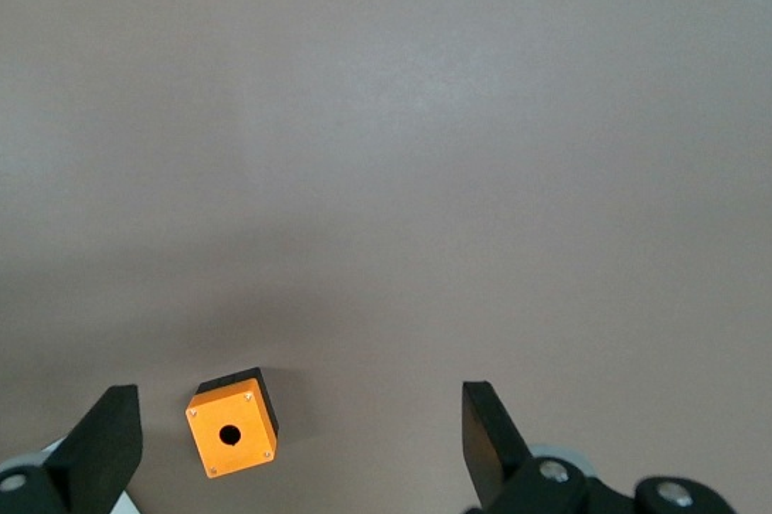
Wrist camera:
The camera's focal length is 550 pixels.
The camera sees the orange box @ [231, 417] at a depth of 55.5 centimeters.
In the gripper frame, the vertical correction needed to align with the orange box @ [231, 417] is 21.3 centimeters down.
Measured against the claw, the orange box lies left.
